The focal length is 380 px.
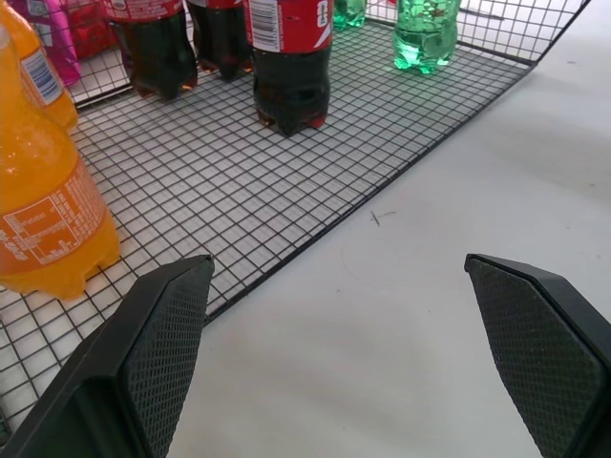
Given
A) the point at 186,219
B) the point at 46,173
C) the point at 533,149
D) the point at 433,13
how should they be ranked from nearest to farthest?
the point at 46,173 < the point at 186,219 < the point at 533,149 < the point at 433,13

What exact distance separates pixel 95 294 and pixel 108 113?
0.661 feet

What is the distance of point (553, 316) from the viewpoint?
0.225 ft

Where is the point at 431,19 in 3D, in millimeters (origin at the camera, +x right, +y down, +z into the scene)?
(114, -189, 330)

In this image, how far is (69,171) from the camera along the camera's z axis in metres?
0.17

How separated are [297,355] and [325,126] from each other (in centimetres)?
19.8

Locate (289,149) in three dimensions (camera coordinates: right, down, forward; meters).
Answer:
(-0.010, -0.062, 0.286)

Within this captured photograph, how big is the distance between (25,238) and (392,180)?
0.688 feet

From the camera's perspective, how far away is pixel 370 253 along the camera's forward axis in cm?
21.4

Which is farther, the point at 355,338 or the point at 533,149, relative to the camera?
the point at 533,149

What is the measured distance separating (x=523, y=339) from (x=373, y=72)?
348 mm

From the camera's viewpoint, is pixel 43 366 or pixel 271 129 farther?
pixel 271 129

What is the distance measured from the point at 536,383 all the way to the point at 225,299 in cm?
14.9

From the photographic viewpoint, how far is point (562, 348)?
6.6cm

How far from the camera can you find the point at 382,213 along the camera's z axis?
0.24 meters

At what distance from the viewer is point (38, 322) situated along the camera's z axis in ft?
0.62

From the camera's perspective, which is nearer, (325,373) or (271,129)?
(325,373)

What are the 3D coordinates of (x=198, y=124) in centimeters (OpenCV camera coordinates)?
(-8.7, -9.0, 31.4)

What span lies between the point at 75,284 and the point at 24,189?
59 mm

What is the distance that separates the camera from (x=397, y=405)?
156 mm

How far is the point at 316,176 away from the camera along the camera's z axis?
26.3 cm

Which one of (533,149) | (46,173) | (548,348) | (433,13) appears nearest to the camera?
(548,348)

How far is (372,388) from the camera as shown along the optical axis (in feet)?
0.53
